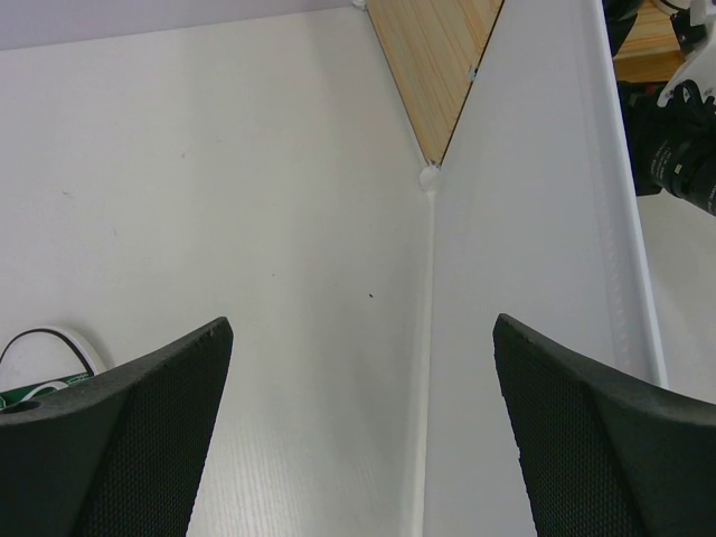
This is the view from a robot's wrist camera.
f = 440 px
Q: When you look at this picture and think about how far things are from the camera, which would you say is nearer, the surface at (389, 404) or the surface at (157, 391)?
A: The surface at (157, 391).
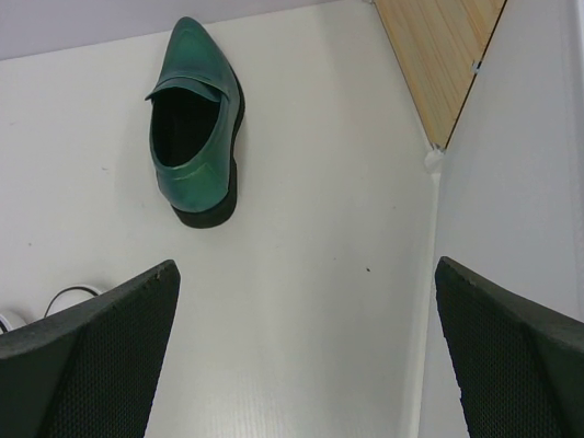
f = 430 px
Q: When you look at this picture and think about how far things are from the camera, which would you say is nearer, the surface at (369, 188) or the surface at (431, 426)?
A: The surface at (431, 426).
